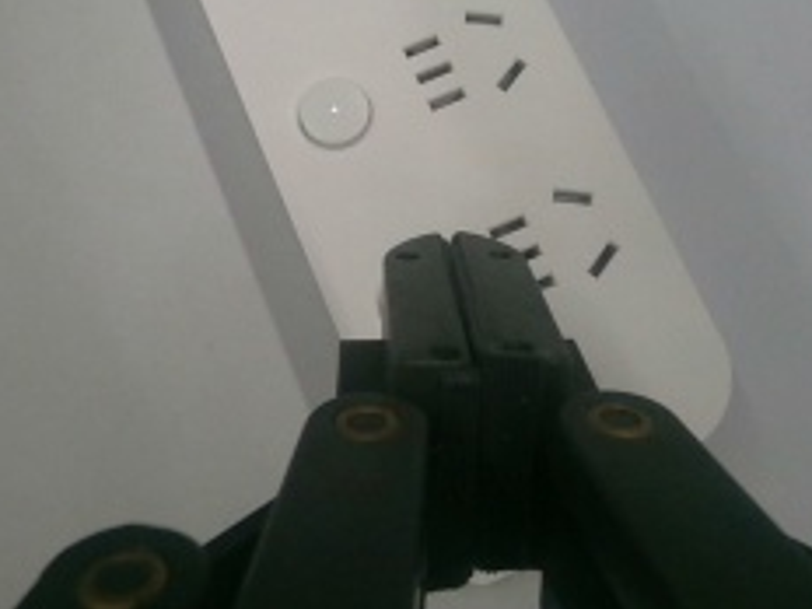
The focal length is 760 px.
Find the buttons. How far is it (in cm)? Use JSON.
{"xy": [330, 110], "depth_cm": 15.6}
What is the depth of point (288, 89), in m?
0.159
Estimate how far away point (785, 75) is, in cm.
18.9
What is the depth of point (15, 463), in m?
0.175
